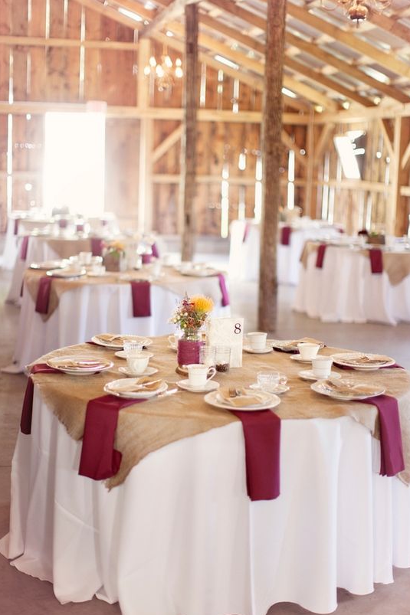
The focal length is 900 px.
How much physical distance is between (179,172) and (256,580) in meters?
11.8

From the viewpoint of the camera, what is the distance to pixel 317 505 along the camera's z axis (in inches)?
119

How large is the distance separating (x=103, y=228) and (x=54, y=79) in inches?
191

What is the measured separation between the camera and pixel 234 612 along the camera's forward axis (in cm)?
305

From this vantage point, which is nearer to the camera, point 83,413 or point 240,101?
point 83,413

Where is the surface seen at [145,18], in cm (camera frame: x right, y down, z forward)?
(-86, -417, 1308)

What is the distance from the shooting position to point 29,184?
46.1 ft

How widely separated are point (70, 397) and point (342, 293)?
6114mm

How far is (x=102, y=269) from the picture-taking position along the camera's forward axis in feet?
20.5

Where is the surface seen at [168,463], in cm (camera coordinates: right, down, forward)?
(-12, 51, 294)

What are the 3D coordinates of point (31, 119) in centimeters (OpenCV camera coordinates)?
(-265, -287, 1385)

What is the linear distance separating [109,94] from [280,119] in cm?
681

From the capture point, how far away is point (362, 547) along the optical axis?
10.4 ft

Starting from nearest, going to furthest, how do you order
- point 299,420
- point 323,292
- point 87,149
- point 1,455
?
point 299,420, point 1,455, point 323,292, point 87,149

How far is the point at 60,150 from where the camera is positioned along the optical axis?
559 inches

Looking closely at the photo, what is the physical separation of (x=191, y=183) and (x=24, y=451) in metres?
7.08

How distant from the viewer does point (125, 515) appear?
294cm

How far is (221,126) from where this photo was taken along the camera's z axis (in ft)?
47.4

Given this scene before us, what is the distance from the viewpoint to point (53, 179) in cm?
1426

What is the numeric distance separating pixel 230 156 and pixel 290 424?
11925 mm

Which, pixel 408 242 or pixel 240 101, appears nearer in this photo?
pixel 408 242

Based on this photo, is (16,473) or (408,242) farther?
(408,242)

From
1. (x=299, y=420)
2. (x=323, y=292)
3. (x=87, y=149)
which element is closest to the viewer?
(x=299, y=420)
